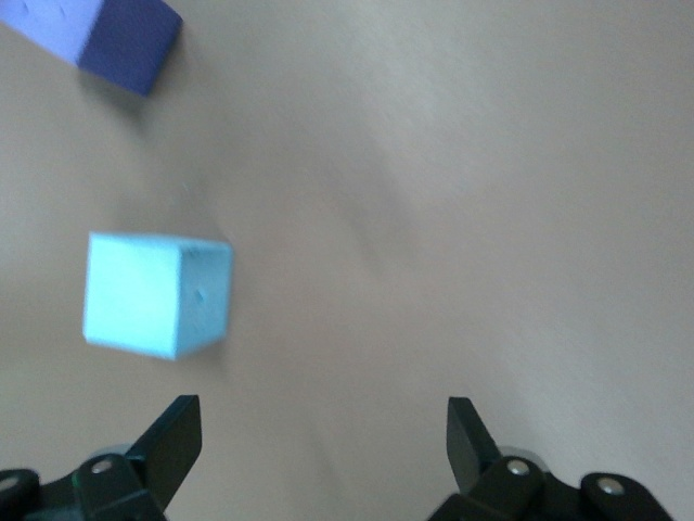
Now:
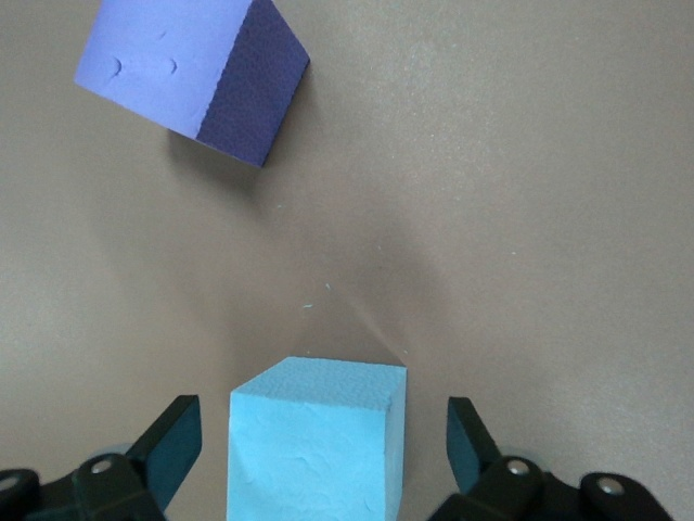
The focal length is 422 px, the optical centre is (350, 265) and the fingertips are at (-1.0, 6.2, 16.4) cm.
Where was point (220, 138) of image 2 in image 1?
[98, 67]
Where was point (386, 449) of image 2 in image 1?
[181, 277]
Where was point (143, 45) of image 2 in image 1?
out of view
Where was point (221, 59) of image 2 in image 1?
[93, 9]
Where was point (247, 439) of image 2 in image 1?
[99, 262]
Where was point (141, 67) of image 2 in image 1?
[41, 12]
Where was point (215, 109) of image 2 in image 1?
[89, 44]
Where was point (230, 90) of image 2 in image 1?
[101, 32]
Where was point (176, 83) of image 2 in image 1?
[63, 24]
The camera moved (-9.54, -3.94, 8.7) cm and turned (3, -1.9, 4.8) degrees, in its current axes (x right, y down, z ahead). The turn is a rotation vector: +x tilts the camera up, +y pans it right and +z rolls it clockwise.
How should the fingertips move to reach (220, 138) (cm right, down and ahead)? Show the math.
In image 1: (98, 67)
Lens distortion: small
With the camera's turn undone = (98, 67) rotated by (-3, 1.9, -4.8) degrees = (108, 117)
Parallax in x = 108 - 220 = -112 px
Pixels from centre = 108 - 350 = -242 px
Depth = (focal length * move right - pixels from centre * move ahead) / parallax = (422 * (-9.54) - (-242) * 8.7) / (-112) = (-4025.88 - (-2105.4)) / (-112) = -1920.48 / (-112) = 17.1 cm
Right of the camera = (x - centre x) * depth / focal length = (220 - 350) * 17.1 / 422 = -5.3 cm
Down from the camera = (y - centre y) * depth / focal length = (138 - 265) * 17.1 / 422 = -5.1 cm
From the fingertips = (right, down, depth) - fingertips = (-5.3, -5.1, 17.1) - (-1.0, 6.2, 16.4) = (-4.3, -11.3, 0.7) cm
If I closed now, would that point be between the fingertips? no
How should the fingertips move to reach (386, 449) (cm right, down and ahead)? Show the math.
In image 1: (181, 277)
Lens distortion: small
With the camera's turn undone = (181, 277) rotated by (-3, 1.9, -4.8) degrees = (199, 312)
Parallax in x = 199 - 386 = -187 px
Pixels from centre = 199 - 350 = -151 px
Depth = (focal length * move right - pixels from centre * move ahead) / parallax = (422 * (-9.54) - (-151) * 8.7) / (-187) = (-4025.88 - (-1313.7)) / (-187) = -2712.18 / (-187) = 14.5 cm
Right of the camera = (x - centre x) * depth / focal length = (386 - 350) * 14.5 / 422 = 1.2 cm
Down from the camera = (y - centre y) * depth / focal length = (449 - 265) * 14.5 / 422 = 6.3 cm
From the fingertips = (right, down, depth) - fingertips = (1.2, 6.3, 14.5) - (-1.0, 6.2, 16.4) = (2.2, 0.1, -1.9) cm
If I closed now, would that point be between the fingertips? maybe
